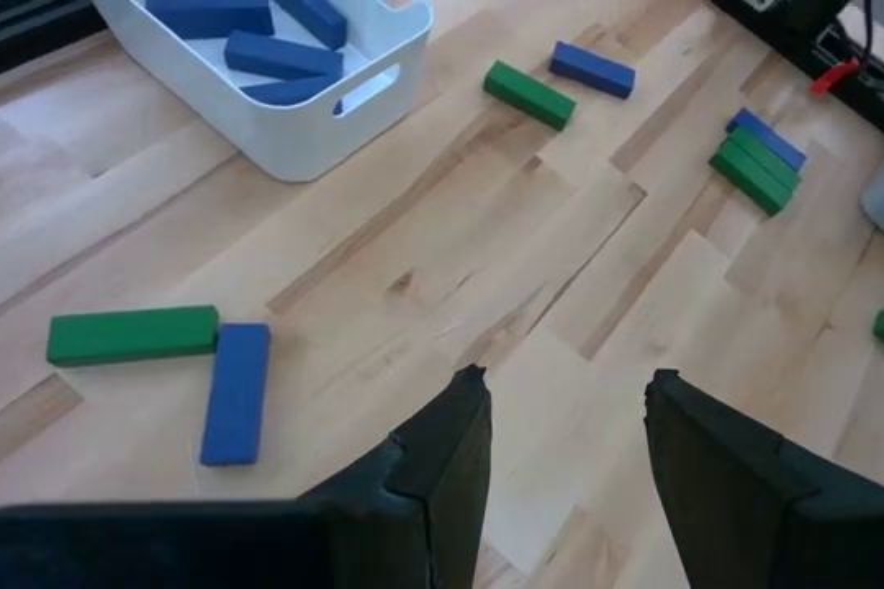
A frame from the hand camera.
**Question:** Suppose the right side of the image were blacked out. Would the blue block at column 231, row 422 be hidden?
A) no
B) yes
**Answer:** A)

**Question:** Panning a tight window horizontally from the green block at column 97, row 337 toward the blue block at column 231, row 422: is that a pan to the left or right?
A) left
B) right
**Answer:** B)

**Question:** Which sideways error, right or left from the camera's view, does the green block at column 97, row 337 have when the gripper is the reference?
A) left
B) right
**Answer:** A)

